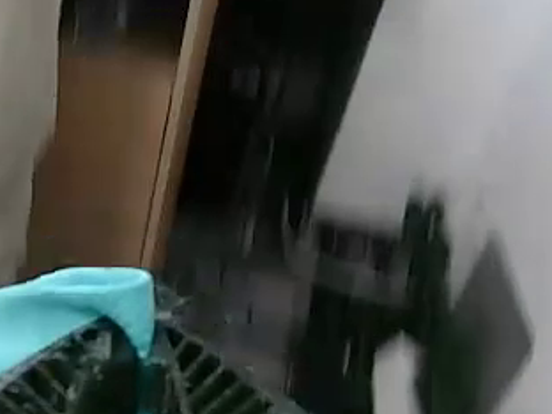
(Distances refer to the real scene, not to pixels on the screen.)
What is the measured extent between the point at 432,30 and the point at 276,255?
469 millimetres

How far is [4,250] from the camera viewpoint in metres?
0.86

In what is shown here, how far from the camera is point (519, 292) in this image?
1.06m

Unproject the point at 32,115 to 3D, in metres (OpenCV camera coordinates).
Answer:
(-0.238, -0.090, 0.769)

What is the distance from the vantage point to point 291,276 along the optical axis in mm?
1480

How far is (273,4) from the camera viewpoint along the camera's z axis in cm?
115.6

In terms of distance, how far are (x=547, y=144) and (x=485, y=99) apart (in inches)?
7.54

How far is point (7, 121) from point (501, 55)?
73.7cm

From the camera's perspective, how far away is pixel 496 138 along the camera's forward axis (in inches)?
47.94

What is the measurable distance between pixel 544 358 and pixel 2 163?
2.138ft

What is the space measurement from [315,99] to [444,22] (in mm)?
221

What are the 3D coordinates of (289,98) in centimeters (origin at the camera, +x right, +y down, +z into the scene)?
(2.0, -16.9, 125.3)

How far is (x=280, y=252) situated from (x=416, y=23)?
455 mm

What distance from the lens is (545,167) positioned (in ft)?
3.48

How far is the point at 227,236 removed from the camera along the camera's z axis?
1.42 meters

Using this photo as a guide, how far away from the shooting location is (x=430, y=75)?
4.217 ft

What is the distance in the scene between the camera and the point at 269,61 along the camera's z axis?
3.969 feet

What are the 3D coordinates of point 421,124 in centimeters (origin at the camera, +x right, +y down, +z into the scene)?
(23.3, -13.2, 132.8)
